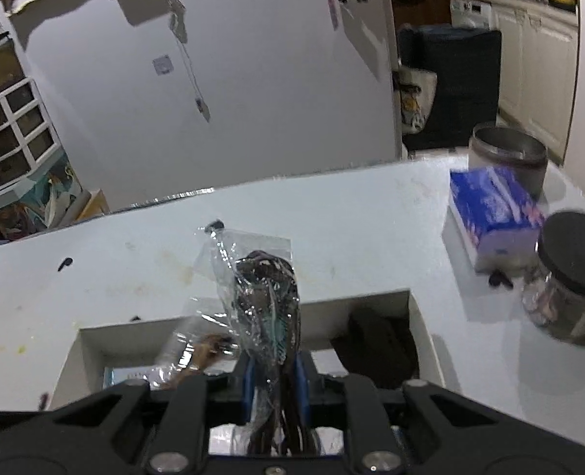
Q: Looking from the camera, how much further away is point (20, 123) than point (8, 392)?
A: About 55.1 centimeters.
Q: Measure how far point (5, 86) and point (540, 106) are from each other.
A: It's about 249.3 centimeters.
Q: Identify the one closer to the camera: point (539, 53) or point (158, 110).
A: Point (158, 110) is closer to the camera.
